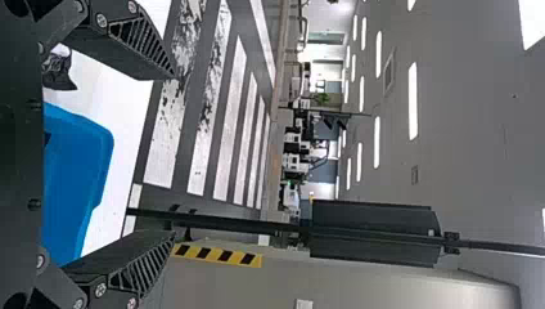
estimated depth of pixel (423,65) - 4319 millimeters
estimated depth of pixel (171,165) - 2313 millimeters
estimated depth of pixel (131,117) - 611 millimeters
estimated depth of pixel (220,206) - 3686 millimeters
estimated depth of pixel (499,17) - 2521 millimeters
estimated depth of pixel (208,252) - 2316 millimeters
